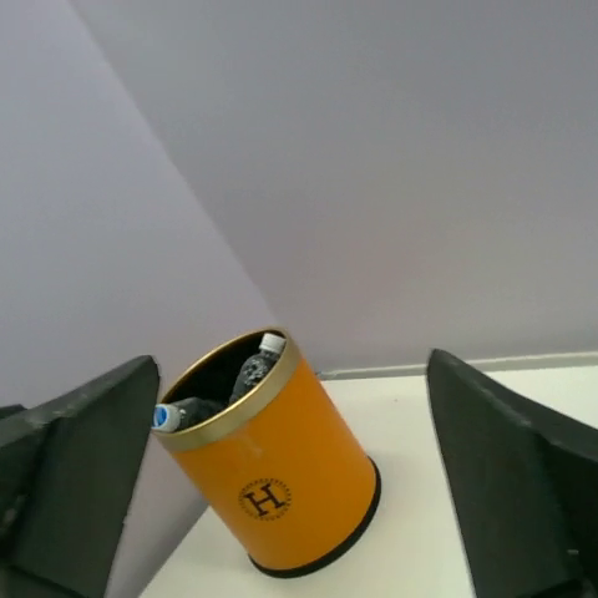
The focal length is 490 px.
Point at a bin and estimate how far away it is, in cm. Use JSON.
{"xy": [277, 461], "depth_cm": 59.0}
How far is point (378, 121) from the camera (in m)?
0.718
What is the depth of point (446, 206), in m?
0.734
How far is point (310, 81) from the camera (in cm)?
73.8
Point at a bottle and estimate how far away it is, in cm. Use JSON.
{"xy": [258, 364], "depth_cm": 63.9}
